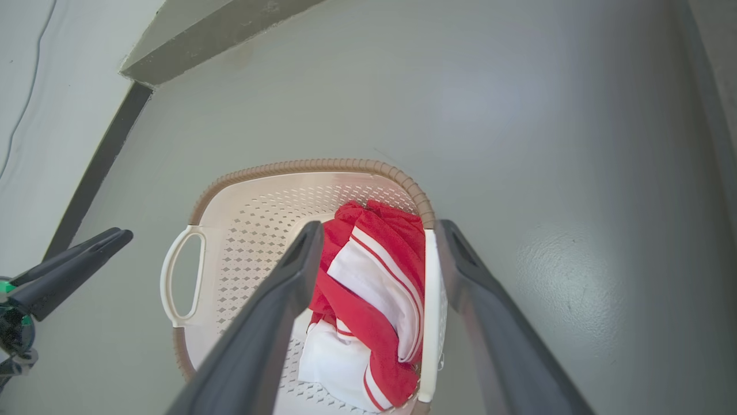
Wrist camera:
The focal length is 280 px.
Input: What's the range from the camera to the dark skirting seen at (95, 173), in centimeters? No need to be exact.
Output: 77 cm
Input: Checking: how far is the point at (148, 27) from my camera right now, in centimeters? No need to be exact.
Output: 65 cm
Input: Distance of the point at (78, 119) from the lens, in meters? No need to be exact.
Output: 0.68 m
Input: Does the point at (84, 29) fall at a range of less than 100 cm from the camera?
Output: yes
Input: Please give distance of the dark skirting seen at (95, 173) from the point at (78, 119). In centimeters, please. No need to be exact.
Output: 16 cm
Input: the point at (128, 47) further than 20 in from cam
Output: yes
